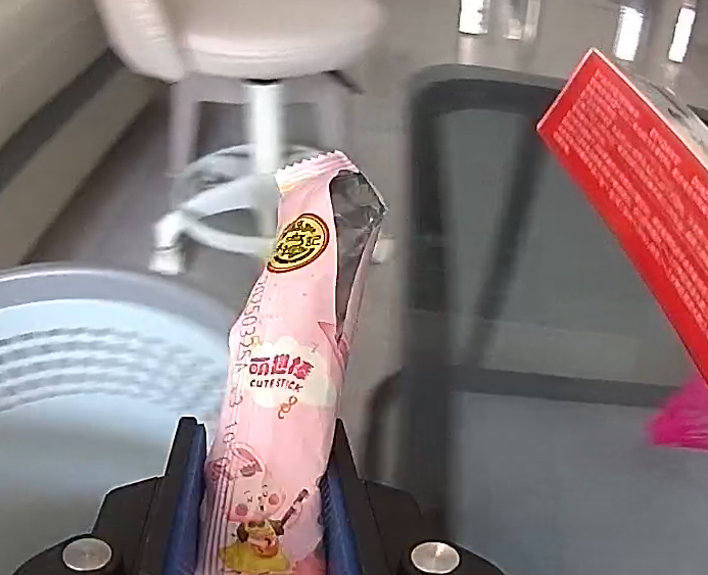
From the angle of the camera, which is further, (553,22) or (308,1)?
(553,22)

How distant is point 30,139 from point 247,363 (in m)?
0.772

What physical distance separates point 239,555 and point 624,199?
137mm

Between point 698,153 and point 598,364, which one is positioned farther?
point 598,364

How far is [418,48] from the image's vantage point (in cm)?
199.7

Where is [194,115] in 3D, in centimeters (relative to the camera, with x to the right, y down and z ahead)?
(-29.6, -32.6, 112.7)

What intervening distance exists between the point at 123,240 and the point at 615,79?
0.964 metres

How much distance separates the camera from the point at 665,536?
0.245m

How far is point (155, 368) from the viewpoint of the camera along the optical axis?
1.040 feet

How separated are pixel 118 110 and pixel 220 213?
0.278 metres

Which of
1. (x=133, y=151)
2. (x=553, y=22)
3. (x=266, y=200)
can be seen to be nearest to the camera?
(x=266, y=200)

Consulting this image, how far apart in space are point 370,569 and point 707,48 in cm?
334.2

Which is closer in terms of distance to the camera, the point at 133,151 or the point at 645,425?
the point at 645,425

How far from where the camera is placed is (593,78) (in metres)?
0.176

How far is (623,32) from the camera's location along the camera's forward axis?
8.397 ft

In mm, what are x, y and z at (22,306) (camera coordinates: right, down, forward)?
(-169, 11, 291)

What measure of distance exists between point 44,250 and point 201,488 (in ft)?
3.315

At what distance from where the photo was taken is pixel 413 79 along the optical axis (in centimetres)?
55.7

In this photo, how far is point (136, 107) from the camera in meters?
1.072

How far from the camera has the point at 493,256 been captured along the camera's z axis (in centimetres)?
37.9

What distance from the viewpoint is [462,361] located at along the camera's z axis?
0.312 metres

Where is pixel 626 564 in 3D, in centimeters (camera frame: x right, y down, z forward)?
(12.1, 11.7, 23.4)

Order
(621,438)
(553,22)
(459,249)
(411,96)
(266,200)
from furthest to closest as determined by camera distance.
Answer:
(553,22) → (266,200) → (411,96) → (459,249) → (621,438)
